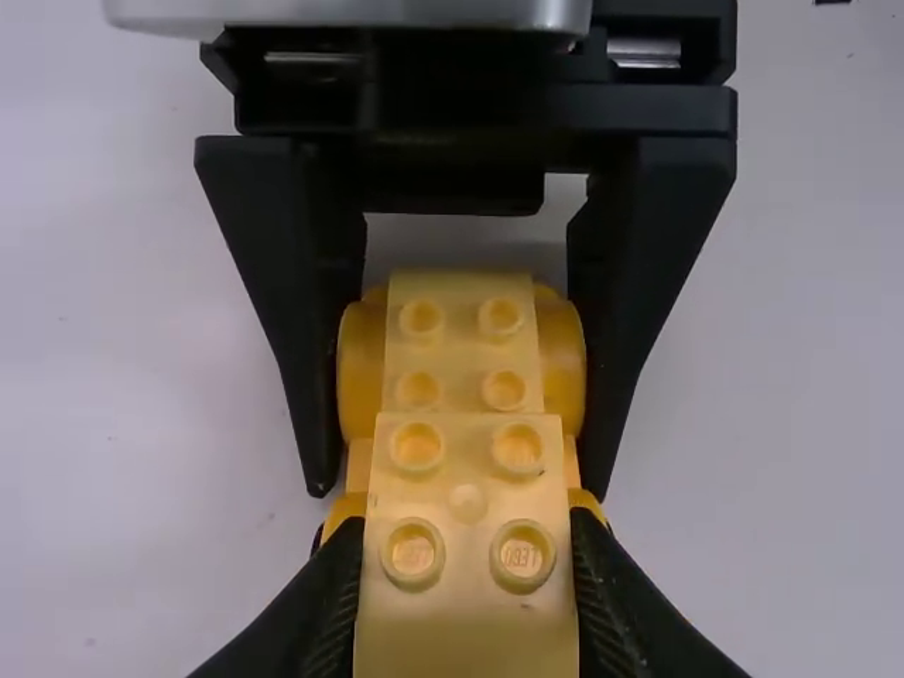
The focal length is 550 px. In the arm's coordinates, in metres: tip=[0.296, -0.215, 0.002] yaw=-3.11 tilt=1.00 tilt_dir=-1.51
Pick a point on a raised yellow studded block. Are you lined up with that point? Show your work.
Raised yellow studded block: pixel (468, 488)
Spot straight below the gripper: (466, 544)
Gap right in the image ≈ 0.000 m
Gap up in the image ≈ 0.006 m
Image right, in the arm's axes = (cos(yaw), sin(yaw)) = (cos(-3.11), sin(-3.11)) = (-1.000, -0.032)
Image up, in the arm's axes = (-sin(yaw), cos(yaw)) = (0.032, -1.000)
Move = gap right × image right + gap up × image up = 0.000 × (-1.000, -0.032) + 0.006 × (0.032, -1.000) = (0.000, -0.006) m
New position = tip + move = (0.296, -0.215) + (0.000, -0.006) = (0.296, -0.221) m
Length of the move = √(0.000² + (-0.006)²) = 0.006 m
Lined up (within 0.02 m)? 0.006 < 0.02, so yes
